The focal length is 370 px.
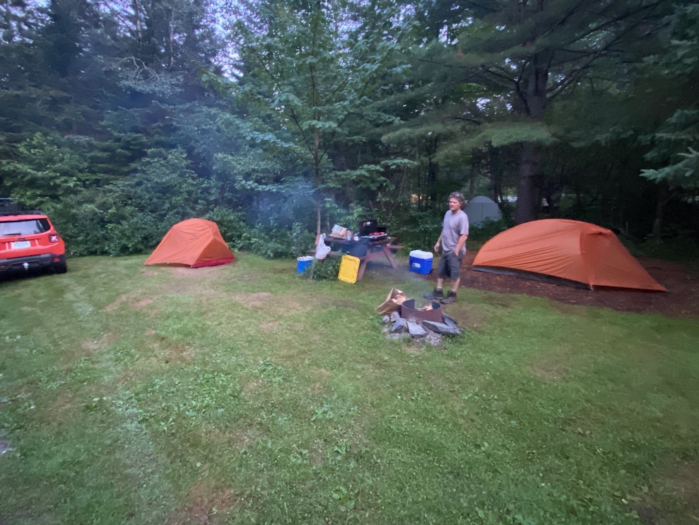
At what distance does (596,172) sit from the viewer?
12497mm

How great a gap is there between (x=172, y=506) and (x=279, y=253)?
7624mm

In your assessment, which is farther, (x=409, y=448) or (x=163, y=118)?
(x=163, y=118)

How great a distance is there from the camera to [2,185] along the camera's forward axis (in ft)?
45.1

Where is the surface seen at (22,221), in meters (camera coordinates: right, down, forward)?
(-6.26, -0.79, 6.45)

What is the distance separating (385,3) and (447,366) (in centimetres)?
1011

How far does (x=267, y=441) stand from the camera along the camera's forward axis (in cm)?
273

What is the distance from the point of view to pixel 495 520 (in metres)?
2.23

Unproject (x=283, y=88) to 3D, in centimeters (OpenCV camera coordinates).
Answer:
(-127, -331, 673)

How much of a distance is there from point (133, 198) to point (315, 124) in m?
8.26

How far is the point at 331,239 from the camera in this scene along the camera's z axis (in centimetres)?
752

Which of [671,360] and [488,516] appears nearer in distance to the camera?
[488,516]

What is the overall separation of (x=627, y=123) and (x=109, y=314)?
9738mm

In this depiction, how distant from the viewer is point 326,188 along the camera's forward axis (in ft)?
26.2

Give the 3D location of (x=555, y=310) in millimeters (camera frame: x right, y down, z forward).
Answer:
(2968, 683, 5812)

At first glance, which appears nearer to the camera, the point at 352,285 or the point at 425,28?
the point at 352,285

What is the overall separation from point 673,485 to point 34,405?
4.68m

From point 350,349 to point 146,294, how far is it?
394 cm

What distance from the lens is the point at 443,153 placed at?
937cm

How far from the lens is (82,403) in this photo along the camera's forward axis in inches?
119

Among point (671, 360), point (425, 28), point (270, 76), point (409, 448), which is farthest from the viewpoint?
point (425, 28)

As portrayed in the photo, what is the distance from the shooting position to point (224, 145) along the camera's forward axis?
43.3 feet

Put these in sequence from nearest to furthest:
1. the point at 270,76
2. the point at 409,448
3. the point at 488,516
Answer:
1. the point at 488,516
2. the point at 409,448
3. the point at 270,76
